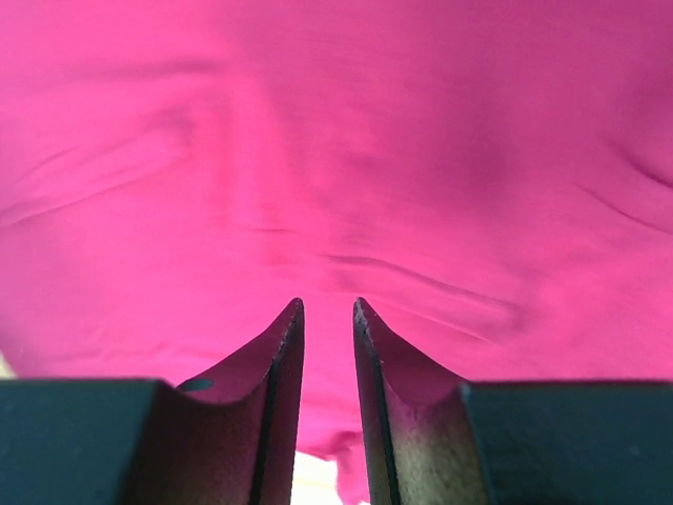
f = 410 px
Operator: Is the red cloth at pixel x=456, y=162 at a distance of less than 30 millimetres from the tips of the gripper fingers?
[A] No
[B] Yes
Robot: [A]
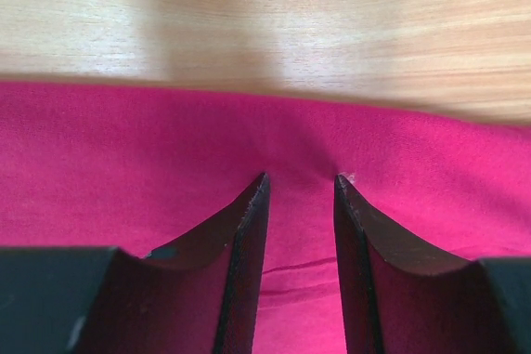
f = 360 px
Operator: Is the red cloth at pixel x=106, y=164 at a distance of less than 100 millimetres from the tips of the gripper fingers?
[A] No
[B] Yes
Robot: [B]
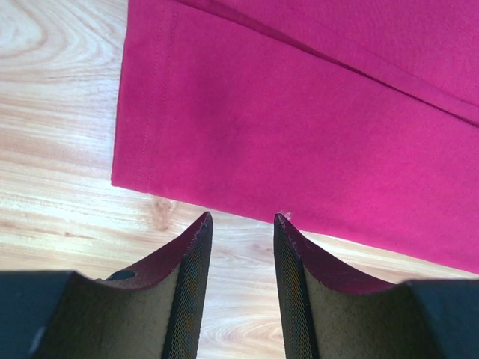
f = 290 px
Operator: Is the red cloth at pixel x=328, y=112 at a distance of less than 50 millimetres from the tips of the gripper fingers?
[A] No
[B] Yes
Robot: [A]
